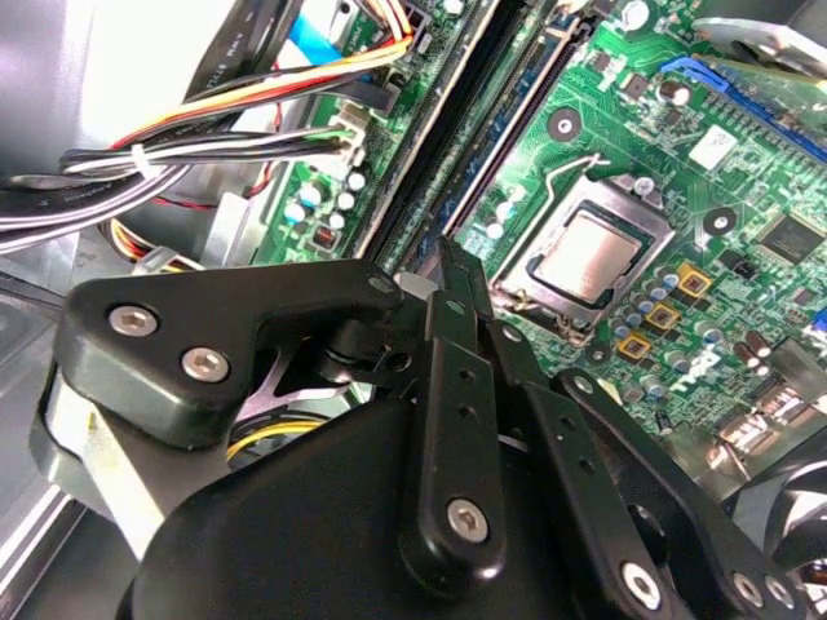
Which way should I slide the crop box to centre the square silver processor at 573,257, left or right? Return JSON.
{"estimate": "right"}
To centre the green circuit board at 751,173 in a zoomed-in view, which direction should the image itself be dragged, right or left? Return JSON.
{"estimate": "left"}
